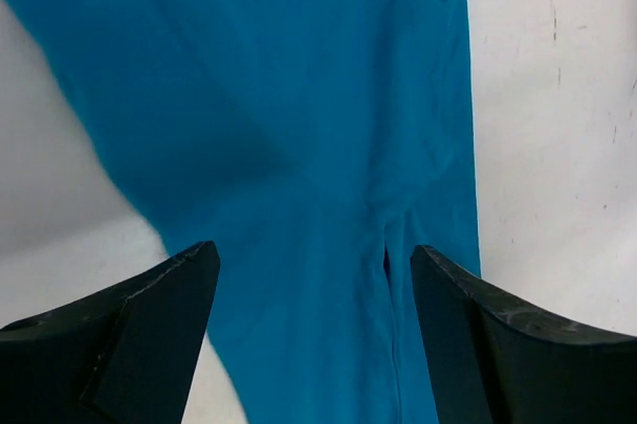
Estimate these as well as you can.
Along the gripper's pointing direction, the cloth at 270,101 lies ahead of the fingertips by 0.08m.
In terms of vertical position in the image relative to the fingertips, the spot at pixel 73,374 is further down.
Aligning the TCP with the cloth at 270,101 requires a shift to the left.
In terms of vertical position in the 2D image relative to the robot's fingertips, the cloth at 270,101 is further up.
